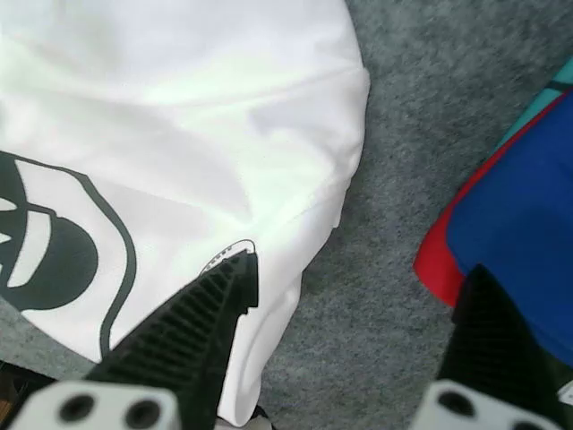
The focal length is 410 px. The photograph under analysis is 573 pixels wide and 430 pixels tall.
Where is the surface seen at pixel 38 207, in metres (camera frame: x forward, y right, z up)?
(0.196, -0.117, 0.002)

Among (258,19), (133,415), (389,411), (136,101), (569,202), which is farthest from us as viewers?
(389,411)

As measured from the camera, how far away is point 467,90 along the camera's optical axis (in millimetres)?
155

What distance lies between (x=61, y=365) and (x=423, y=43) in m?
0.28

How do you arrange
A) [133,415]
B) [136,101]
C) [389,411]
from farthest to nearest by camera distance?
[389,411] > [136,101] > [133,415]

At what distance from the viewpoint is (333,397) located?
0.27 meters

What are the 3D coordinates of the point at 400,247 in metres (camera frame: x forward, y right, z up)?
(0.198, 0.058, -0.018)

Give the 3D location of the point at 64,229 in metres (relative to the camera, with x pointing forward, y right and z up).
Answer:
(0.202, -0.107, -0.009)

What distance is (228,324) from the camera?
106 mm

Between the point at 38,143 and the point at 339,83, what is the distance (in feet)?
0.43

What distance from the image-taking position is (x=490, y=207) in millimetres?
133

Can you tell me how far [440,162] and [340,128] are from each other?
4.9 cm

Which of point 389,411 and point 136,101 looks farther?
point 389,411

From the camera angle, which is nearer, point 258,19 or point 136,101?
point 258,19

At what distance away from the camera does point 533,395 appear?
0.247ft

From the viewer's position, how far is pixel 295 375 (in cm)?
25.9

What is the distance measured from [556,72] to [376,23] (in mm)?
69

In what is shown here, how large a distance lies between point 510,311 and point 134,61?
5.82 inches

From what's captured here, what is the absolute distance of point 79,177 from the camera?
0.18 m

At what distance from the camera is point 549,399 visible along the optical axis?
0.243ft

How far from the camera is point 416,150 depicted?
17.0 cm

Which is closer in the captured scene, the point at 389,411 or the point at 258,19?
the point at 258,19
